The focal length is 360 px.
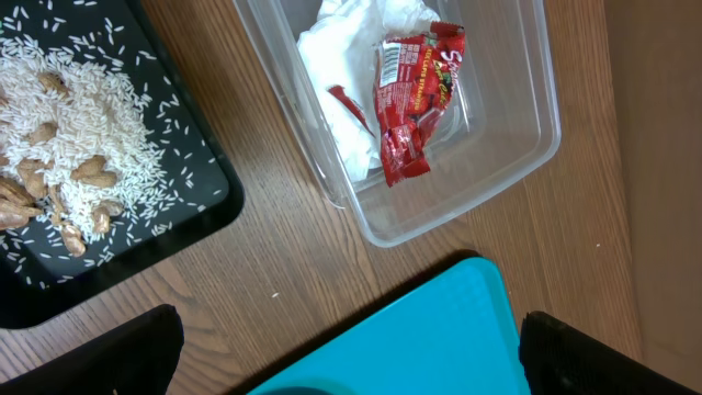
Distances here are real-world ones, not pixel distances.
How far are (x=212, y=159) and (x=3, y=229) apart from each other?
0.148 m

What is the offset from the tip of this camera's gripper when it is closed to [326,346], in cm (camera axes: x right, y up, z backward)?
(-2.7, -11.8, -27.1)

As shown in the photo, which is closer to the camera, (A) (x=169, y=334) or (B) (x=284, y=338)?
(A) (x=169, y=334)

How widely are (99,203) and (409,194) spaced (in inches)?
9.73

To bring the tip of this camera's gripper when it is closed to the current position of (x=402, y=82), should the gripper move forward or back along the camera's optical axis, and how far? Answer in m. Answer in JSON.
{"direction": "forward", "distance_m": 0.179}

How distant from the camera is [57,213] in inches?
10.07

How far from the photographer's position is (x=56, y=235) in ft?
0.861

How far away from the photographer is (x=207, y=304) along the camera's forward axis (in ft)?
1.050

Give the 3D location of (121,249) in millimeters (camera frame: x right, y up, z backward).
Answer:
(-186, -40, -283)

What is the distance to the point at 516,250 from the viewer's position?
444 mm

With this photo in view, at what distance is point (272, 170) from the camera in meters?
0.314

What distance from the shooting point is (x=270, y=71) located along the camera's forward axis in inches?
11.60

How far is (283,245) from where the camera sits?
333 mm

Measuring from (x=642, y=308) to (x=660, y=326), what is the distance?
0.104 feet

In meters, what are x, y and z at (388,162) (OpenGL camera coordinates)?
(0.031, 0.031, -0.306)

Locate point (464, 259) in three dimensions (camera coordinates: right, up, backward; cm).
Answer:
(13.0, -7.1, -41.6)

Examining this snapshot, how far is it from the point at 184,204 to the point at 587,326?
1.905 ft

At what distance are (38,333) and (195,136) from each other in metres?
0.197

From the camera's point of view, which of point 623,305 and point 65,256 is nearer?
point 65,256

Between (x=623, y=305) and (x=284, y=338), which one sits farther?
(x=623, y=305)

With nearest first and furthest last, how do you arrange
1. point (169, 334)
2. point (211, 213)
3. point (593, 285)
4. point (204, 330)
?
point (169, 334), point (211, 213), point (204, 330), point (593, 285)

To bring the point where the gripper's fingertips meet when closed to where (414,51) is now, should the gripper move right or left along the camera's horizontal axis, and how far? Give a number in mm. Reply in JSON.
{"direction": "right", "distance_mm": 46}

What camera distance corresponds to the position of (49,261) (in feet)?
0.875

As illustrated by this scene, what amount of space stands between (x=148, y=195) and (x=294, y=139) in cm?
12.6

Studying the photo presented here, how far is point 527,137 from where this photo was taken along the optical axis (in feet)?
1.009

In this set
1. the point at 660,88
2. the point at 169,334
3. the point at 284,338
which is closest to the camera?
the point at 169,334

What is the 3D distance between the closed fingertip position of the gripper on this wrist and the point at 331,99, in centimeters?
22.7
